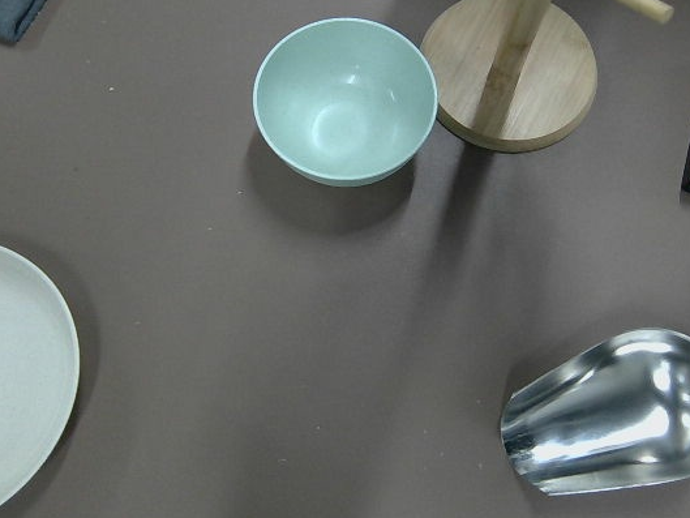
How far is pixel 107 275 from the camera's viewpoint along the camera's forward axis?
1.516 ft

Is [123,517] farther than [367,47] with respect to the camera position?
No

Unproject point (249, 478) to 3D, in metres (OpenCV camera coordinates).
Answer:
(-0.065, 0.150, 0.418)

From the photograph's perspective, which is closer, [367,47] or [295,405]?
[295,405]

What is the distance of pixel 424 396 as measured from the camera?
0.429 m

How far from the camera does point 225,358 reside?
0.441 m

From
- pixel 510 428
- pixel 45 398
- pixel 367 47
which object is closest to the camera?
pixel 510 428

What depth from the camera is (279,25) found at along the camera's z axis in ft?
1.708

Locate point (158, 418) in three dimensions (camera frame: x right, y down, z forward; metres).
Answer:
(-0.130, 0.111, 0.431)

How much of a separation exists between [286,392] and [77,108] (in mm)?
289

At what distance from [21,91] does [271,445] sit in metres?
0.354

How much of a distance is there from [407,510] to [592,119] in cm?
33.7

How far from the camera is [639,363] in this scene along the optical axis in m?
0.399

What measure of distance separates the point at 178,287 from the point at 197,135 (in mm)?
127

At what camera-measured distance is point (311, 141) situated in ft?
1.556

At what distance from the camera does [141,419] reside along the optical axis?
431mm

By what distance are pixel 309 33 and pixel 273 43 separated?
0.071 metres

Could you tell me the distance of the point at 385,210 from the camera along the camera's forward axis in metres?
0.470

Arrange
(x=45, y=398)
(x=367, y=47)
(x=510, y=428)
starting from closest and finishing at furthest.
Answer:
(x=510, y=428)
(x=45, y=398)
(x=367, y=47)

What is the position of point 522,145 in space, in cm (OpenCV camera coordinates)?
(14.2, -9.1, 47.5)

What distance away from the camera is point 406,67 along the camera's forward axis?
45.7cm

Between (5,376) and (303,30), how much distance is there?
33.0 cm
